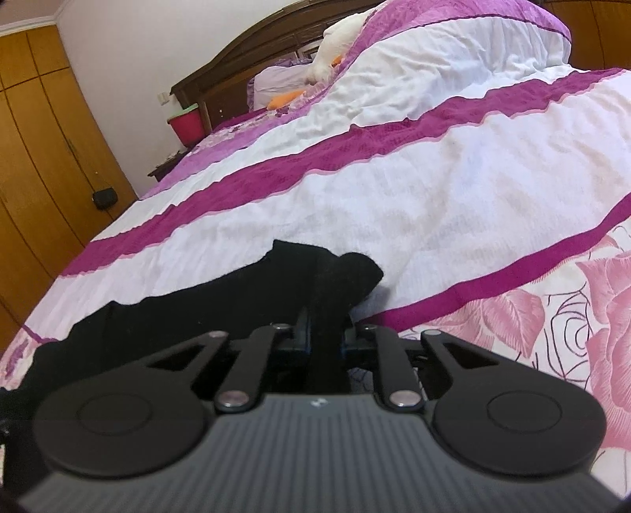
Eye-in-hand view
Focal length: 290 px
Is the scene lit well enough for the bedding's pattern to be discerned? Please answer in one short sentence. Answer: Yes, the lighting is sufficient for the pattern to be seen clearly.
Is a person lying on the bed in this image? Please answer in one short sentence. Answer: No, nobody is lying on the bed.
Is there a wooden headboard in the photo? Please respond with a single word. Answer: Yes
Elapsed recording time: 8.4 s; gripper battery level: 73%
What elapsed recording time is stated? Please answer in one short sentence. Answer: The stated elapsed recording time is 8.4 s.
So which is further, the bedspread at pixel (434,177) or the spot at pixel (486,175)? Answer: the bedspread at pixel (434,177)
